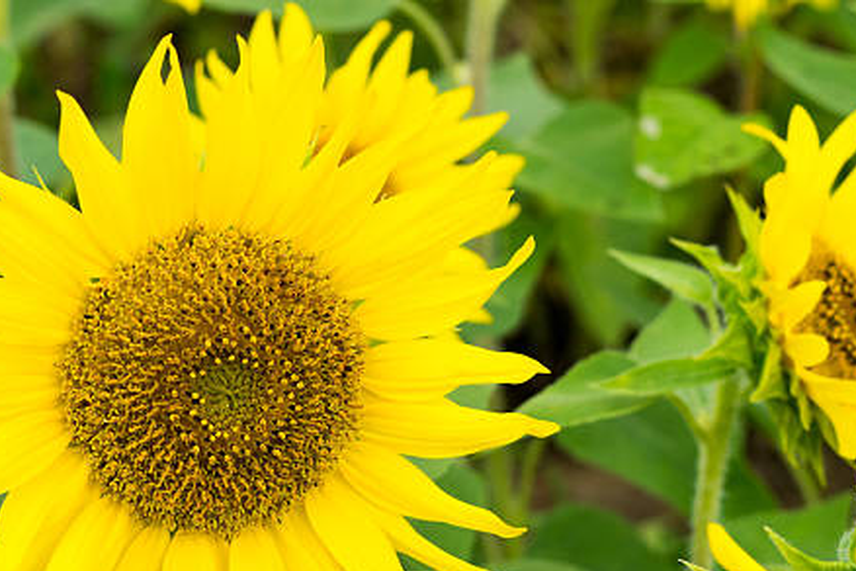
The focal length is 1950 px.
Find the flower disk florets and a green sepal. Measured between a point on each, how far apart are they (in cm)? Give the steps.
Flower disk florets: at (212, 382), depth ~ 54.3 cm
Green sepal: at (815, 570), depth ~ 50.9 cm
Offset in the image plane ~ 16.7 cm
Depth offset = 54.3 - 50.9 = 3.4 cm
Straight-line distance = sqrt(offset in the image plane**2 + depth offset**2) = sqrt(16.7**2 + 3.4**2) = 17.0 cm
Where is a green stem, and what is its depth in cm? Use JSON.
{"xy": [710, 489], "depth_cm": 68.1}
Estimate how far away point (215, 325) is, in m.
0.540
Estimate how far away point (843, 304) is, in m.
0.620
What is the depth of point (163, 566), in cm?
53.9
